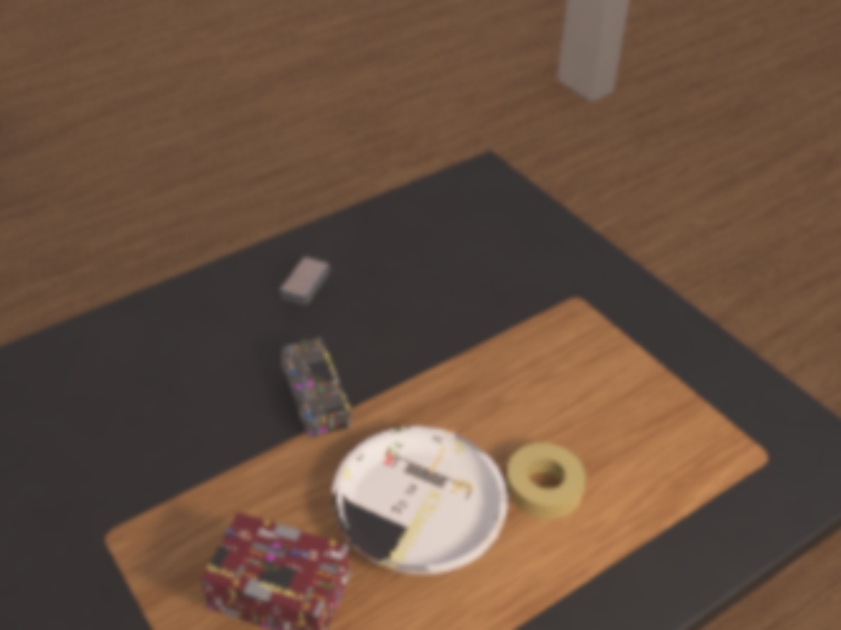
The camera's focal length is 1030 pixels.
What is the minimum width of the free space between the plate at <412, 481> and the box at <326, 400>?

3.3 cm

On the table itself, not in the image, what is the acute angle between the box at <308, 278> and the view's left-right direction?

69 degrees

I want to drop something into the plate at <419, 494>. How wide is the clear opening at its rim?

13.3 cm

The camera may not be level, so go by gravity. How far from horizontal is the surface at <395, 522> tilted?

0 degrees

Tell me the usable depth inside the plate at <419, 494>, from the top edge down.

1.5 cm

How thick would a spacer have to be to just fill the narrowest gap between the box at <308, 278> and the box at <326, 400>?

7.1 cm

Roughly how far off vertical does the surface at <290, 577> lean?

90 degrees

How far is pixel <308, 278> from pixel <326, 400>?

17.5 cm

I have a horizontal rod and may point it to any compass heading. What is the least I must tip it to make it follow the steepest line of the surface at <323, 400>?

0 degrees

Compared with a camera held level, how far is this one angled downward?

44 degrees

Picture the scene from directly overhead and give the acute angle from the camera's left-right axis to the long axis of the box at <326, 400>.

70 degrees

